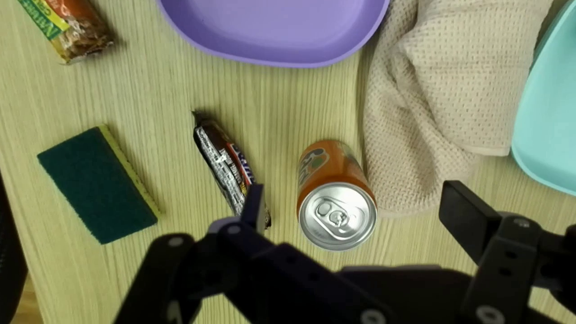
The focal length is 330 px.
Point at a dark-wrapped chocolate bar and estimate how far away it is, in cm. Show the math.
Pixel: (229, 166)
Endpoints: (209, 167), (240, 150)
Size in the image = sqrt((240 - 209)^2 + (167 - 150)^2) = 35 px
Real size: about 3.1 cm
Distance from the camera = focal length * real size / size in the image = 330 * 3.1 / 35 = 29.2 cm
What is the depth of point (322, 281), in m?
0.079
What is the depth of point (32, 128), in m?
0.321
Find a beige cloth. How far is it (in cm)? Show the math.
Pixel: (418, 104)
Endpoints: (366, 76), (513, 120)
Size in the image = sqrt((513 - 366)^2 + (120 - 76)^2) = 153 px
Real size: about 11.8 cm
Distance from the camera = focal length * real size / size in the image = 330 * 11.8 / 153 = 25.5 cm
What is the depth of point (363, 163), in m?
0.322
